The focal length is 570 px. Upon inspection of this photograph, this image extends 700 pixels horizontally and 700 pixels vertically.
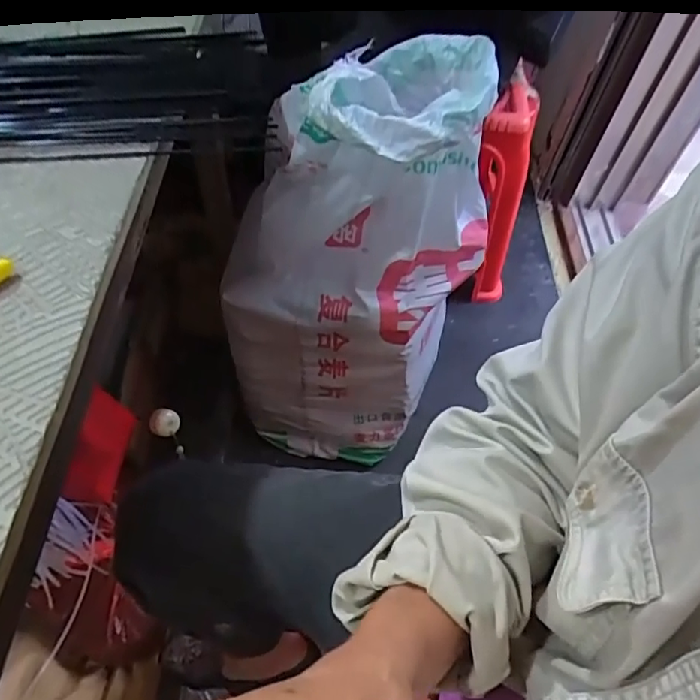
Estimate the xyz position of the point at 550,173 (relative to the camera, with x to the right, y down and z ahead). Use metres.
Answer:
(0.517, -0.453, 1.472)

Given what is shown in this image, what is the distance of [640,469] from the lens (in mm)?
246

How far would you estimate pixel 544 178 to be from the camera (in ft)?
4.870

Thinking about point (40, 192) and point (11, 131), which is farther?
point (11, 131)

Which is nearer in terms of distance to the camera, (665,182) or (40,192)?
(40,192)

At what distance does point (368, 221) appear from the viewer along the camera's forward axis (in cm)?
77.7

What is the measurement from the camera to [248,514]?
47.2cm

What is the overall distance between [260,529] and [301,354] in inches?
20.23

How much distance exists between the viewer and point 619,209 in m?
1.544

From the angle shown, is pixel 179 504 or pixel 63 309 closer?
pixel 63 309

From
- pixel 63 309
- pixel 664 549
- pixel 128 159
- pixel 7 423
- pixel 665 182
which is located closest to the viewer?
pixel 664 549

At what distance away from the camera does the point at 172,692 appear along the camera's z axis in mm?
786

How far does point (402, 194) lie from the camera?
0.746 m

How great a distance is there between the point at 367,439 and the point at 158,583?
2.171 ft

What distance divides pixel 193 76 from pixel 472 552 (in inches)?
20.55

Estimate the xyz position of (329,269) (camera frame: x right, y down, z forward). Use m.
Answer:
(-0.033, -0.128, 0.906)

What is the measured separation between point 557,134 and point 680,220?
128.2 centimetres

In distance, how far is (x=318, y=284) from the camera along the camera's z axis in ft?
3.102

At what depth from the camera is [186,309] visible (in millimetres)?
1290

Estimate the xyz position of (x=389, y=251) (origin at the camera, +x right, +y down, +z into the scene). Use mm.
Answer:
(59, -149, 861)

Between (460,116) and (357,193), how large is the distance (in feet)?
0.494

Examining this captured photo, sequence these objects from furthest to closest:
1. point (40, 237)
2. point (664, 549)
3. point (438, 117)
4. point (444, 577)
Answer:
point (438, 117) > point (40, 237) > point (444, 577) > point (664, 549)

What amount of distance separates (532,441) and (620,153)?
1.329m
